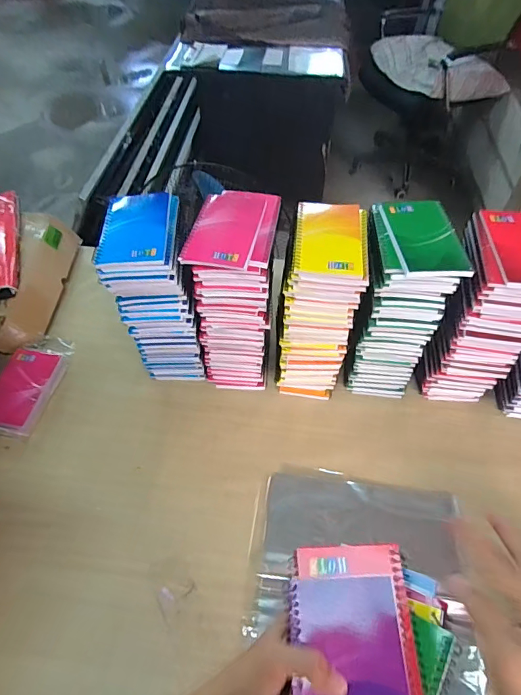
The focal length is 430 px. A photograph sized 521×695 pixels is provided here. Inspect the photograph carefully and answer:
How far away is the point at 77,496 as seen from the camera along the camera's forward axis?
0.62m

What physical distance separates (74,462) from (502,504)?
2.072 feet

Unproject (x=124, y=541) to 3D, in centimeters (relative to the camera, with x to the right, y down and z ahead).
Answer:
(-18.3, 26.1, 57.8)

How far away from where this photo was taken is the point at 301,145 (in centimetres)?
216.9

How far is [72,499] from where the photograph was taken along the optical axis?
0.61 m

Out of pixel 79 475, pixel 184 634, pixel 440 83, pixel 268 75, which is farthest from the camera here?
pixel 440 83

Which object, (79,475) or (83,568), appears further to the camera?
(79,475)

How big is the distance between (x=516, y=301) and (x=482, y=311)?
3.8 cm

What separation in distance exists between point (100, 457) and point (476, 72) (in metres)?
2.62

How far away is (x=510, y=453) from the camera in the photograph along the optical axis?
66.0 centimetres

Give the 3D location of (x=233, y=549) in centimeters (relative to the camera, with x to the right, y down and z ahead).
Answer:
(-3.6, 26.6, 56.7)

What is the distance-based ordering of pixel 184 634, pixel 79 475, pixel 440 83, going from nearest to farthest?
pixel 184 634 < pixel 79 475 < pixel 440 83

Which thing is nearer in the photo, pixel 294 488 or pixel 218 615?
pixel 218 615

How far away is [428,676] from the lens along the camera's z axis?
0.992 feet

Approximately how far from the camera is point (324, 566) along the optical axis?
13.52 inches

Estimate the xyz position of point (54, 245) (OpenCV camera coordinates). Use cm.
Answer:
(-42.1, -20.9, 88.0)

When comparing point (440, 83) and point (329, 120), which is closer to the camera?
point (329, 120)

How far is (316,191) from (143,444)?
1.93 m

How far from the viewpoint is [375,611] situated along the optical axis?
0.32 metres

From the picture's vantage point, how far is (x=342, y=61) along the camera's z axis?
2.03 metres

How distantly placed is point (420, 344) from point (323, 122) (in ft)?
6.09

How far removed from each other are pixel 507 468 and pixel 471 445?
2.32 inches

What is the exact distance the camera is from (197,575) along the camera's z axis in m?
0.55
